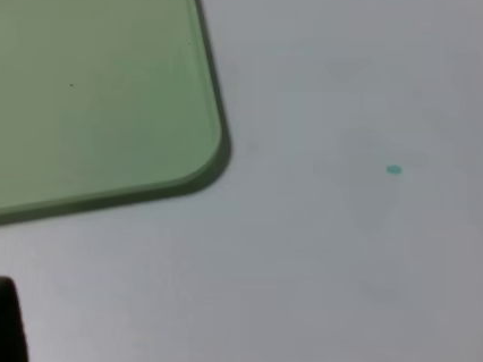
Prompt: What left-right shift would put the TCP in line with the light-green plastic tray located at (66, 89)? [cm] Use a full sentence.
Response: The left/right gap between the gripper fingers and the light-green plastic tray measures 13.6 cm left.

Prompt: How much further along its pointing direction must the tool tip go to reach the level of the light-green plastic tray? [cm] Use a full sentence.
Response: To be level with the light-green plastic tray, the gripper must still advance 30.8 cm.

